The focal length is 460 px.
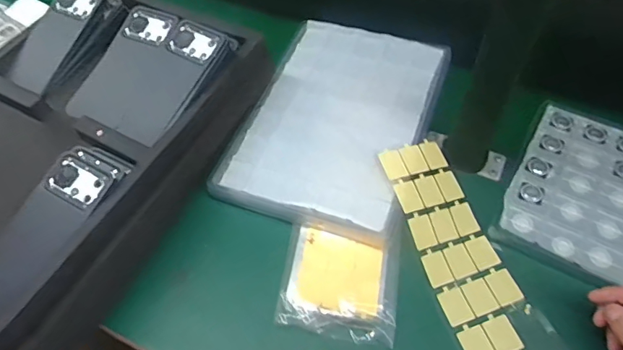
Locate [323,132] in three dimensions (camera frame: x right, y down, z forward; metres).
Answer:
(0.015, -0.053, 0.581)

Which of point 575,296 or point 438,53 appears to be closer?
point 575,296

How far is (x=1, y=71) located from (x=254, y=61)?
312mm

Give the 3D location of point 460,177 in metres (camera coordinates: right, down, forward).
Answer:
(0.178, 0.003, 0.555)

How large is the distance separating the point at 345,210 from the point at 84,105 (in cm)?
32.8

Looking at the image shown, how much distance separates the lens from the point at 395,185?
523 mm

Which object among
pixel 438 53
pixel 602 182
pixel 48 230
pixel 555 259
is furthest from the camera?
pixel 438 53

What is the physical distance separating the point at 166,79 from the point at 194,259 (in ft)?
0.688

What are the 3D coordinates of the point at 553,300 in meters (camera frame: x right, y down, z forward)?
(0.251, 0.130, 0.478)

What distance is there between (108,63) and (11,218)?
210 millimetres

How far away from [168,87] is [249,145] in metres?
0.121

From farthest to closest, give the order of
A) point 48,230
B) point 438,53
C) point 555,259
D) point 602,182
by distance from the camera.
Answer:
point 438,53
point 602,182
point 555,259
point 48,230

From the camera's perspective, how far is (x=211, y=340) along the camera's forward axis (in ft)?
1.685

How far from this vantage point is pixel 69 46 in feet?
1.905

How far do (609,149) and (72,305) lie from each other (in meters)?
0.637

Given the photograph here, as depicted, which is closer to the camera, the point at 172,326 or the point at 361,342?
the point at 361,342

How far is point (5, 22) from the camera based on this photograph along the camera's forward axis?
2.440ft

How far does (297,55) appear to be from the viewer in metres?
0.669

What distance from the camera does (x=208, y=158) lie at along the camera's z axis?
556mm

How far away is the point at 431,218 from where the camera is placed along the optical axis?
0.517 metres

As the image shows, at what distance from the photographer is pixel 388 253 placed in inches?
19.60

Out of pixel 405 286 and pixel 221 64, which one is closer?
pixel 405 286

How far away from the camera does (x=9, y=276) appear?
0.426 m
